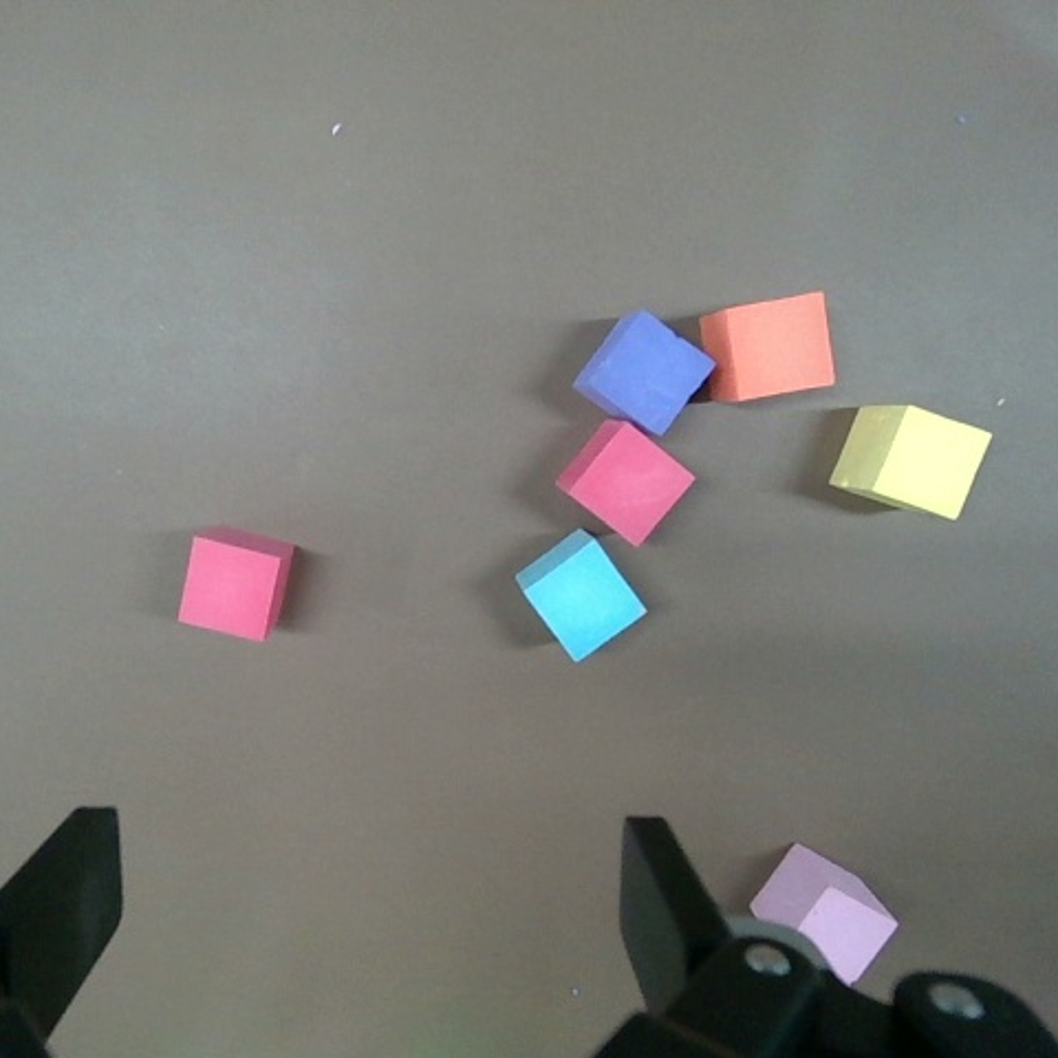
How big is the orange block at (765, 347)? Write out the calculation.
Actual span ≈ 7.2 cm
Edges: (713, 357), (830, 337)
Span in pixels = √((830 - 713)² + (357 - 337)²) = 119 px
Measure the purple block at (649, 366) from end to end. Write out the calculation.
Actual span ≈ 6.3 cm
Edges: (614, 415), (674, 333)
Span in pixels = √((674 - 614)² + (415 - 333)²) = 102 px
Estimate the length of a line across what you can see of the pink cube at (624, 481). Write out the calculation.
Actual span ≈ 5.9 cm
Edges: (597, 515), (655, 443)
Span in pixels = √((655 - 597)² + (515 - 443)²) = 92 px
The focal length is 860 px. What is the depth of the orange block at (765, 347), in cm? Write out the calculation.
Depth = focal length × actual span / span in pixels = 860 × 7.2 / 119 = 52.0 cm
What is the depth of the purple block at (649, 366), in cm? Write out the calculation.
Depth = focal length × actual span / span in pixels = 860 × 6.3 / 102 = 53.1 cm
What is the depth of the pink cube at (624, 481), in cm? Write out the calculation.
Depth = focal length × actual span / span in pixels = 860 × 5.9 / 92 = 55.2 cm
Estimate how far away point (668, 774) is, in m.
0.643
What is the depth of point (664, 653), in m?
0.630
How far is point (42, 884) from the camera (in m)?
0.123
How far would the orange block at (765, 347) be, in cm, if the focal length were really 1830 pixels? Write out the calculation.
Depth = focal length × actual span / span in pixels = 1830 × 7.2 / 119 = 110.7 cm
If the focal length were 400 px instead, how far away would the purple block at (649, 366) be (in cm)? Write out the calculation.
Depth = focal length × actual span / span in pixels = 400 × 6.3 / 102 = 24.7 cm
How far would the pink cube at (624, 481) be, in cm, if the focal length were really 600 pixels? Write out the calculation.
Depth = focal length × actual span / span in pixels = 600 × 5.9 / 92 = 38.5 cm
